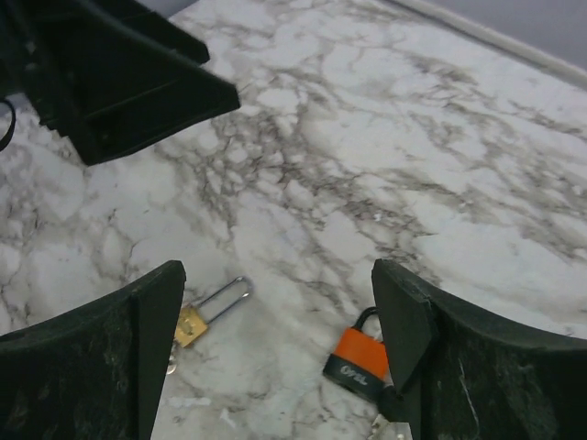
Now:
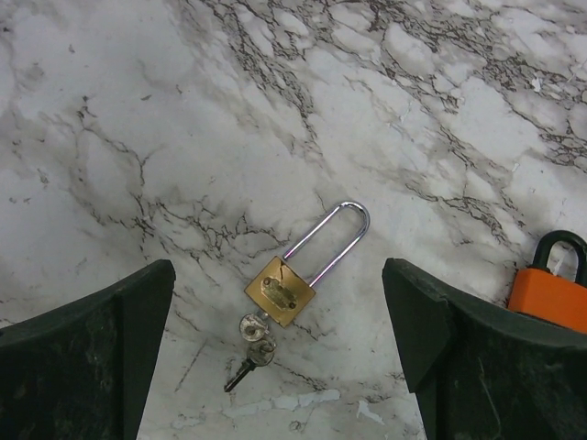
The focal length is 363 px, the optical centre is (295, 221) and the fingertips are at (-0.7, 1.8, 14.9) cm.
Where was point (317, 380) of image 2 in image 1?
[199, 390]
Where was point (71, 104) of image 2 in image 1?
[107, 212]
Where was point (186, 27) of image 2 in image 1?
[178, 177]
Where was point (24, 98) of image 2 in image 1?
[84, 208]
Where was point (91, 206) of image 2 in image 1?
[98, 266]
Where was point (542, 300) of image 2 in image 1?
[358, 351]
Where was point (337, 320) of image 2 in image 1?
[221, 350]
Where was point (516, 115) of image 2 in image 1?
[361, 234]
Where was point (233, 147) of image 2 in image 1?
[185, 241]
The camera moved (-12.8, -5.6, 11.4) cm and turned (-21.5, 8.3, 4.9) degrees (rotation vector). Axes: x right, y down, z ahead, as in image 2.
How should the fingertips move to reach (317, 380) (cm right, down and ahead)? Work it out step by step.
Same point in image 1: (199, 390)
Lens distortion: small
Corrected for the turn = (199, 390) rotated by (21.5, -8.3, -4.9) degrees = (161, 256)
Shift in x = 161 - 317 = -156 px
Pixels from centre = 161 - 295 = -134 px
Depth = (focal length × move right - pixels from centre × move ahead) / shift = (363 × (-12.8) - (-134) × 11.4) / (-156) = (-4646.4 - (-1527.6)) / (-156) = -3118.8 / (-156) = 20.0 cm
Right of the camera ≈ 1.3 cm
Down from the camera ≈ 8.9 cm
Offset = (right, down, depth) - fingertips = (1.3, 8.9, 20.0) - (-0.7, 1.8, 14.9) = (2.0, 7.1, 5.1) cm
Would the fingertips close on that exact spot? no
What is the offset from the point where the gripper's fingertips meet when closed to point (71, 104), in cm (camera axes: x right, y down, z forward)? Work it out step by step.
Same point in image 1: (107, 212)
Lens distortion: small
Corrected for the turn = (107, 212) rotated by (21.5, -8.3, -4.9) degrees = (8, 82)
Shift in x = 8 - 71 = -63 px
Pixels from centre = 8 - 295 = -287 px
Depth = (focal length × move right - pixels from centre × move ahead) / shift = (363 × (-12.8) - (-287) × 11.4) / (-63) = (-4646.4 - (-3271.8)) / (-63) = -1374.6 / (-63) = 21.8 cm
Right of the camera ≈ -13.6 cm
Down from the camera ≈ -7.2 cm
Offset = (right, down, depth) - fingertips = (-13.6, -7.2, 21.8) - (-0.7, 1.8, 14.9) = (-12.9, -9.0, 6.9) cm
Would the fingertips close on that exact spot? no
